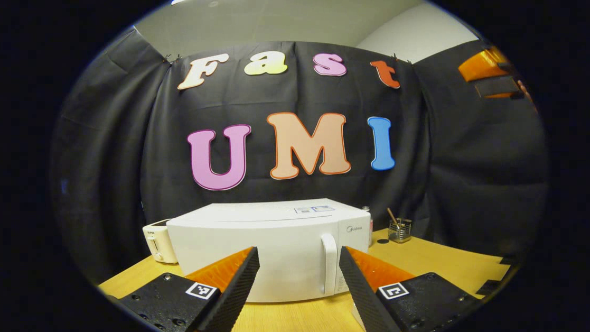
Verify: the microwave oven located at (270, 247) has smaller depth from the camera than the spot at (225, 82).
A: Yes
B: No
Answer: A
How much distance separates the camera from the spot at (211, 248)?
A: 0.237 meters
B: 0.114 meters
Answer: A
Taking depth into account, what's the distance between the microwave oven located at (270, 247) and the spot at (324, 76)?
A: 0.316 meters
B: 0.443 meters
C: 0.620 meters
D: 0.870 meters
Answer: D
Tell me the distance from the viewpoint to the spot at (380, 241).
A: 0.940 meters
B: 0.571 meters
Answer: B
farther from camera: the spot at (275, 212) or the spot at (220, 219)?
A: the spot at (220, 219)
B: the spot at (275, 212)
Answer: B
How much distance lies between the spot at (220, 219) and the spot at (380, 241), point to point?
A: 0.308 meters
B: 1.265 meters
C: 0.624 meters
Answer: C
